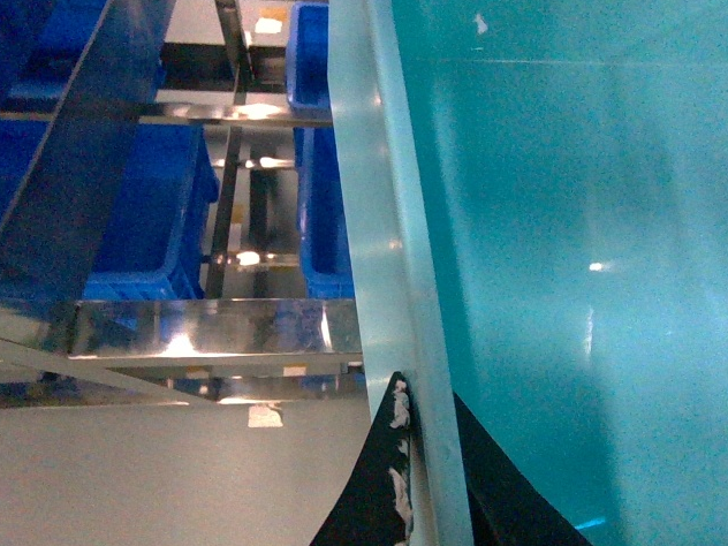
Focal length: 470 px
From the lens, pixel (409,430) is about 7.5 centimeters away.
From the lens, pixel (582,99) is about 19.6 centimeters away.
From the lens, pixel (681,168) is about 19.5 centimeters away.
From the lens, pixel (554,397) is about 17.0 centimeters away.
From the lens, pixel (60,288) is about 29.3 centimeters away.
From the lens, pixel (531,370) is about 17.0 centimeters away.
